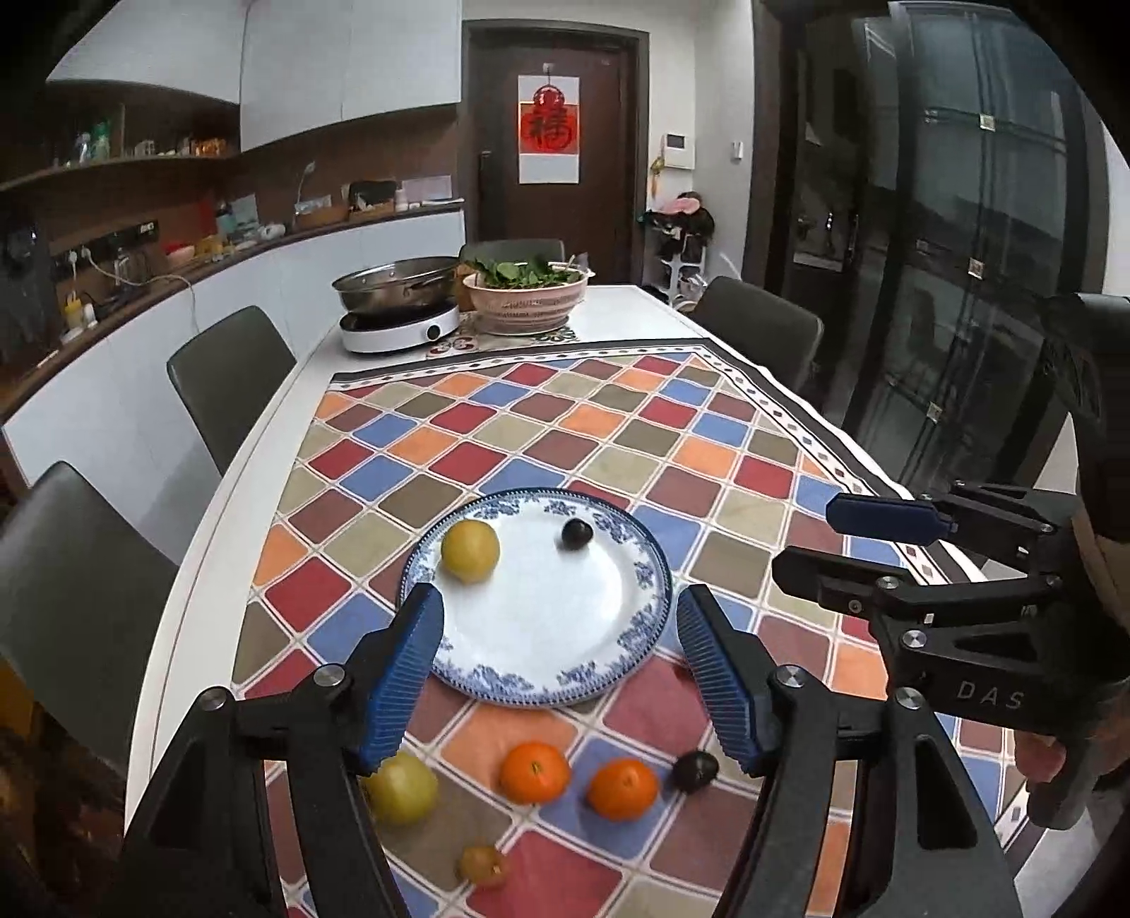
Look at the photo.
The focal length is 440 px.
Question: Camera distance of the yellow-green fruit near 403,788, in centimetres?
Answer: 17.8 cm

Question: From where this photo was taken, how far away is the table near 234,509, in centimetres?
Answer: 40.8 cm

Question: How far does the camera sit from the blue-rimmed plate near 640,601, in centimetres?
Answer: 32.0 cm

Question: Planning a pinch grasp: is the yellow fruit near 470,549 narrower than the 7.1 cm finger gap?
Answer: yes

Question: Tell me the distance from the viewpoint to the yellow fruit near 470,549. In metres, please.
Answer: 0.323 m

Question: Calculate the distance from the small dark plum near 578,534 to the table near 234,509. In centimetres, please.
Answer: 40.4 cm

